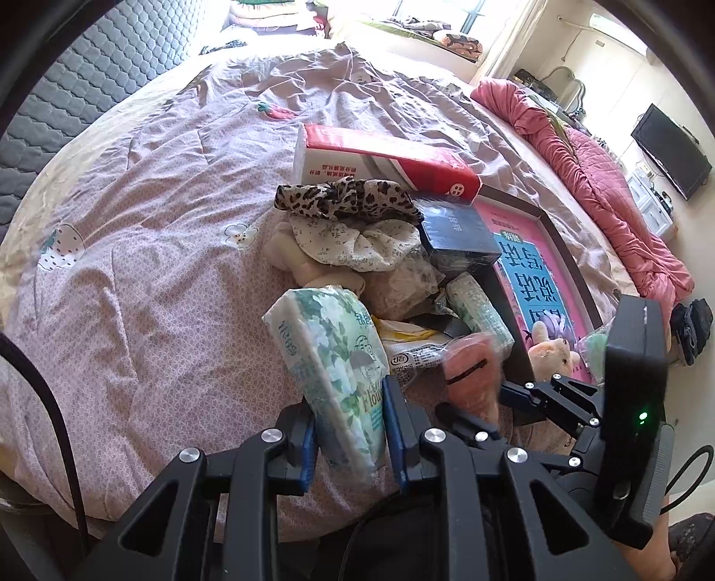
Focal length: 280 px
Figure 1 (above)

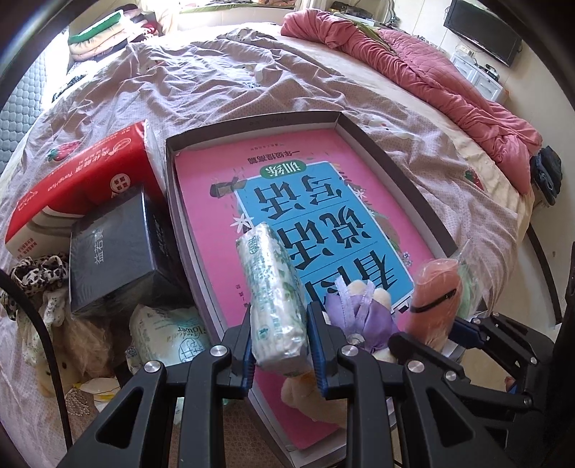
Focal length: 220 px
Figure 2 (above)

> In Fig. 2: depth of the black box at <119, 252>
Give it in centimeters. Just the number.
10.2
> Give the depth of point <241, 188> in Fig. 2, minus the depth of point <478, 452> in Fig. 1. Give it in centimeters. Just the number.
12.7
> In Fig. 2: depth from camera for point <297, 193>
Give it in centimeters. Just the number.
20.4
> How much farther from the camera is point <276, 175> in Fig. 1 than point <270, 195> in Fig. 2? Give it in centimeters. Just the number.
7.1
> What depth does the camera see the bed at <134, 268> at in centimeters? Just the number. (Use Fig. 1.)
16.9
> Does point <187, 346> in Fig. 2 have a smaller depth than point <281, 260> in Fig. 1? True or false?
True.
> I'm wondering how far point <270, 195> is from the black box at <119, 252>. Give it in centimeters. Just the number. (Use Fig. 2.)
13.8
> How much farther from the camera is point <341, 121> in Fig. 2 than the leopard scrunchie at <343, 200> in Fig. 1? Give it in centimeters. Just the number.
8.5
